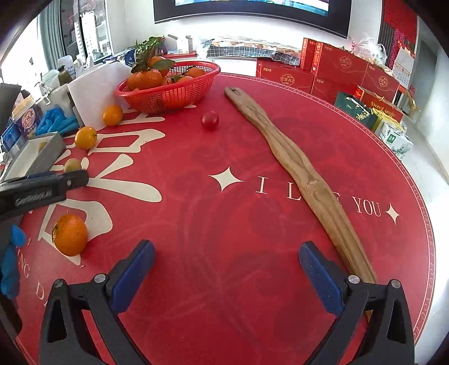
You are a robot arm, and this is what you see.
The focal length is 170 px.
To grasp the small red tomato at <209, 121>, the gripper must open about 20 millimetres.
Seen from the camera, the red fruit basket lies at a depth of 191 millimetres.
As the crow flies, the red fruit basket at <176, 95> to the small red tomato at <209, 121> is 64 millimetres.
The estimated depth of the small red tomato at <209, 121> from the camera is 181 millimetres.
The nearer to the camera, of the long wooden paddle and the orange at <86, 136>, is the long wooden paddle.
